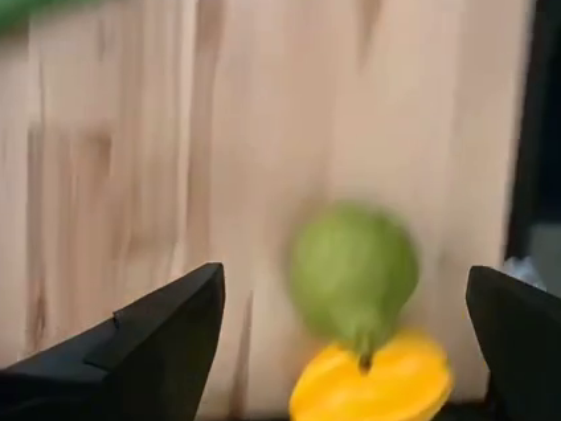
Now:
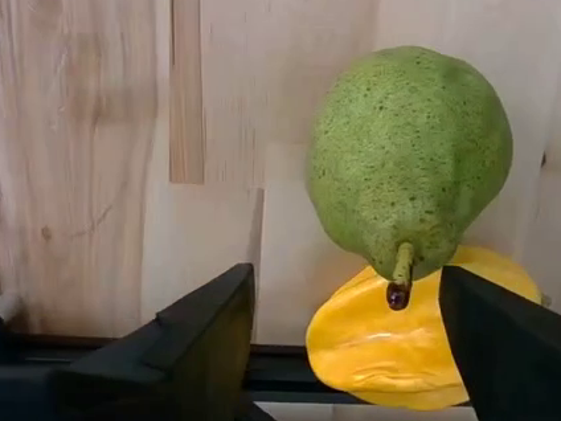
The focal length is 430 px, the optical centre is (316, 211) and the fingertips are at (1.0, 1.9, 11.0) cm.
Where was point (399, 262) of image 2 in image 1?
[363, 343]
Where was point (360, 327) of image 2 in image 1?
[334, 391]
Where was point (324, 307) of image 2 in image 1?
[303, 380]
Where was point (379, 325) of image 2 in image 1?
[348, 388]
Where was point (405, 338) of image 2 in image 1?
[368, 396]
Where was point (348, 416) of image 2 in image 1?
out of view
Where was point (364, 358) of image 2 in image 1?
[338, 414]
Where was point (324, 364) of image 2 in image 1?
out of view
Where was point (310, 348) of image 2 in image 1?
[296, 412]
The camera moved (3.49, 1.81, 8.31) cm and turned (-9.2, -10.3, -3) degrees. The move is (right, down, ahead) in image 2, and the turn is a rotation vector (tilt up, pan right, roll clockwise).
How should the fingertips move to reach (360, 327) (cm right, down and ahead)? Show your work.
Match in image 1: (334, 391)
Lens distortion: small
Without the rotation = (334, 391) rotated by (9.2, 10.3, 3) degrees = (402, 320)
Parallax in x = 402 - 360 = 42 px
Pixels from centre = 402 - 316 = 86 px
Depth = (focal length × move right - pixels from centre × move ahead) / parallax = (430 × 3.49 - 86 × 8.31) / 42 = (1500.7 - 714.66) / 42 = 786.04 / 42 = 18.7 cm
Right of the camera = (x - centre x) × depth / focal length = (360 - 316) × 18.7 / 430 = 1.9 cm
Down from the camera = (y - centre y) × depth / focal length = (327 - 211) × 18.7 / 430 = 5.0 cm
Offset = (right, down, depth) - fingertips = (1.9, 5.0, 18.7) - (1.0, 1.9, 11.0) = (0.9, 3.1, 7.7) cm
Is that point where the fingertips would close? no
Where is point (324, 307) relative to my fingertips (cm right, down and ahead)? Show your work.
Match in image 1: (303, 380)
Lens distortion: small
Without the rotation = (303, 380) rotated by (9.2, 10.3, 3) degrees = (373, 307)
Parallax in x = 373 - 324 = 49 px
Pixels from centre = 373 - 316 = 57 px
Depth = (focal length × move right - pixels from centre × move ahead) / parallax = (430 × 3.49 - 57 × 8.31) / 49 = (1500.7 - 473.67) / 49 = 1027.03 / 49 = 21.0 cm
Right of the camera = (x - centre x) × depth / focal length = (324 - 316) × 21.0 / 430 = 0.4 cm
Down from the camera = (y - centre y) × depth / focal length = (307 - 211) × 21.0 / 430 = 4.7 cm
Offset = (right, down, depth) - fingertips = (0.4, 4.7, 21.0) - (1.0, 1.9, 11.0) = (-0.6, 2.8, 10.0) cm
Is that point where the fingertips would close? no
